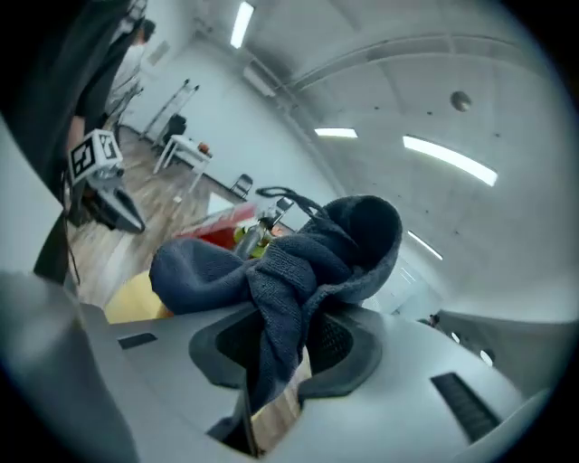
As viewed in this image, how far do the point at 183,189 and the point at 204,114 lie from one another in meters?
2.312

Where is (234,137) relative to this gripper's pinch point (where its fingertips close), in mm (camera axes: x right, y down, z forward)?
(-1501, -2662, 3210)

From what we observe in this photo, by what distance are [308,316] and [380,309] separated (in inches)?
199.91

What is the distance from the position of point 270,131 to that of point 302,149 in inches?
48.80

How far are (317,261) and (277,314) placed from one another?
0.043 metres

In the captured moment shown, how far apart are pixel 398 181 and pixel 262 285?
482.2 centimetres

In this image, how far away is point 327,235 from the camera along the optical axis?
3.86 inches

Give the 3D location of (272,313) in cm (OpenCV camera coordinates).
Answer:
(-0.9, 5.3, 7.8)

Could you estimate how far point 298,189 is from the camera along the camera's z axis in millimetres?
5026

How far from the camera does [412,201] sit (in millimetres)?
3396

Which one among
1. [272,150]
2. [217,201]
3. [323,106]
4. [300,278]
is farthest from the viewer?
[272,150]

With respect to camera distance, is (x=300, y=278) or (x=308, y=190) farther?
(x=308, y=190)

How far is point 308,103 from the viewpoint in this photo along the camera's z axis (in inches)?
120.67

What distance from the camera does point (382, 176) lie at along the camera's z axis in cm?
375.4

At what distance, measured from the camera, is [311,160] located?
4.599 metres

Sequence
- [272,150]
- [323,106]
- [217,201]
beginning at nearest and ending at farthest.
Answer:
[217,201], [323,106], [272,150]

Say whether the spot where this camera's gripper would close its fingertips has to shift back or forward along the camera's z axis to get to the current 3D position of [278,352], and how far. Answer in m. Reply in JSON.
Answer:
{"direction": "back", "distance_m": 0.037}

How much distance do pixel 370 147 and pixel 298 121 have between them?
2.136 meters

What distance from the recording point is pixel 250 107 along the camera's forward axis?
9.781 feet

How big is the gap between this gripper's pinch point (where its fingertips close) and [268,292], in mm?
29

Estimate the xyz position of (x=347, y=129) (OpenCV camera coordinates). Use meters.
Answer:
(1.121, -1.859, 2.088)

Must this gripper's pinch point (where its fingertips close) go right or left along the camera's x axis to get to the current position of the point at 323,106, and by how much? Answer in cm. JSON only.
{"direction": "right", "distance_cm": 95.8}

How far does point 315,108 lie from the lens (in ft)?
10.302

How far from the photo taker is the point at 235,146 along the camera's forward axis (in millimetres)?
3462

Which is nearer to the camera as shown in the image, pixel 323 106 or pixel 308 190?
pixel 323 106

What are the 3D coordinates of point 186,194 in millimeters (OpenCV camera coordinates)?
(-1913, -655, 2202)

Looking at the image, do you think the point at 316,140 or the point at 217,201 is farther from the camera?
the point at 316,140
